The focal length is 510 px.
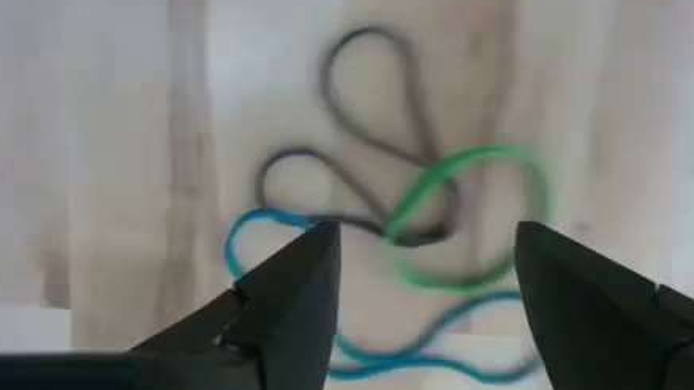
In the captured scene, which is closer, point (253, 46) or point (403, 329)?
point (253, 46)

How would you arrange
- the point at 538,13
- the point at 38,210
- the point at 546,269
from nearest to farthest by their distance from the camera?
the point at 546,269 < the point at 538,13 < the point at 38,210

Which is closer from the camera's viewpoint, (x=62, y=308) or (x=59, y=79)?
(x=59, y=79)

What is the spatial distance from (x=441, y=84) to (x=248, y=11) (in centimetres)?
6.8

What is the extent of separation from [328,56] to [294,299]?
4.45 inches

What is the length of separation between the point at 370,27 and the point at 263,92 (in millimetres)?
42

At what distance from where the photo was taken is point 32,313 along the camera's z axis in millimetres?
197

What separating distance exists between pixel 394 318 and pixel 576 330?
12.1 cm

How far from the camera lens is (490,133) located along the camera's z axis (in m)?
0.176

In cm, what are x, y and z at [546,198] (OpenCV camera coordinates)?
(7.2, 0.1, 18.2)

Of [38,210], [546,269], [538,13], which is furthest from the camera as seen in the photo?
[38,210]

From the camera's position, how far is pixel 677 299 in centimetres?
6.7

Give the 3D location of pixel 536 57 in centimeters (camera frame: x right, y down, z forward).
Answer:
(6.5, -4.7, 16.9)

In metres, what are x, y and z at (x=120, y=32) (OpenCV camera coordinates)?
(-0.073, -0.053, 0.171)

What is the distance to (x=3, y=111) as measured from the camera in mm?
178

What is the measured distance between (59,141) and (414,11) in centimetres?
12.7

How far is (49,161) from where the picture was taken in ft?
0.599

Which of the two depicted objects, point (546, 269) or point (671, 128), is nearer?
point (546, 269)

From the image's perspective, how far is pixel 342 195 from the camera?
183 mm

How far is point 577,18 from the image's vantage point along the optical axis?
16.5 centimetres

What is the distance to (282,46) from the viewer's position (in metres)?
0.170

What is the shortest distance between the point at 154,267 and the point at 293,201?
2.19 inches

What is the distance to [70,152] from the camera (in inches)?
7.14
